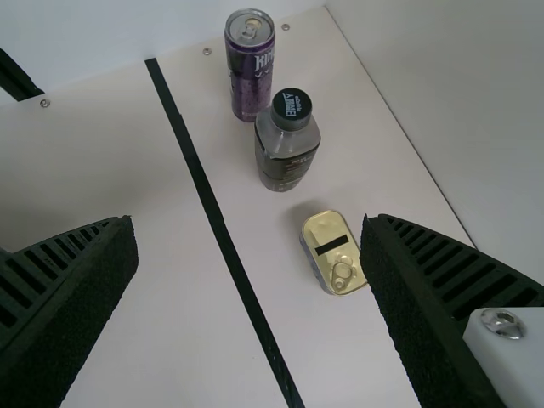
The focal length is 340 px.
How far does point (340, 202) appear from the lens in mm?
467

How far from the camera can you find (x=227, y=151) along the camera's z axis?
0.48 meters

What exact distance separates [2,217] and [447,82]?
1.944 feet

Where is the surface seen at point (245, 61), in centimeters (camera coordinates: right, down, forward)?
(-3.1, -16.0, 37.6)

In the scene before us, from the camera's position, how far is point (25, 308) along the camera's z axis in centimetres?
6.7

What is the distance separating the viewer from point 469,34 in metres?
0.35

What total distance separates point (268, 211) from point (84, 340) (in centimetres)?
38.2

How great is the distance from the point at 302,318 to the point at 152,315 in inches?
7.29

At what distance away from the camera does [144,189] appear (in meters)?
0.46

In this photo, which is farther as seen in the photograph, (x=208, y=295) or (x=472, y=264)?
(x=208, y=295)

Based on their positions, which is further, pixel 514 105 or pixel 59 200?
pixel 59 200

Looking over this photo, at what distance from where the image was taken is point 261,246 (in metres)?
0.44

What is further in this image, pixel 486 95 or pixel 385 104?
pixel 385 104

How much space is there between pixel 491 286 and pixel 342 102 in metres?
0.48

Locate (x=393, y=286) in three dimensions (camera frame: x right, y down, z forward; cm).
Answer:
(3.1, 2.2, 8.7)

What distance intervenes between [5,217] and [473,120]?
0.60m

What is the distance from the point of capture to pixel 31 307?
0.222 feet

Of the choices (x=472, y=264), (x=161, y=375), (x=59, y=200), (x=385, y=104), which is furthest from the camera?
(x=385, y=104)

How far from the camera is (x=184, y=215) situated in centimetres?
45.1

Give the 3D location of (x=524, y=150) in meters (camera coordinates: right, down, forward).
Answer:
(0.258, -0.055, 0.339)

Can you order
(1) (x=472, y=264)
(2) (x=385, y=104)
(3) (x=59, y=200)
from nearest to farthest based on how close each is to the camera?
1. (1) (x=472, y=264)
2. (3) (x=59, y=200)
3. (2) (x=385, y=104)

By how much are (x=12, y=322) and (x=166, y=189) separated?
40.9 centimetres

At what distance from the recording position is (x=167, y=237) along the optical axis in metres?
0.44
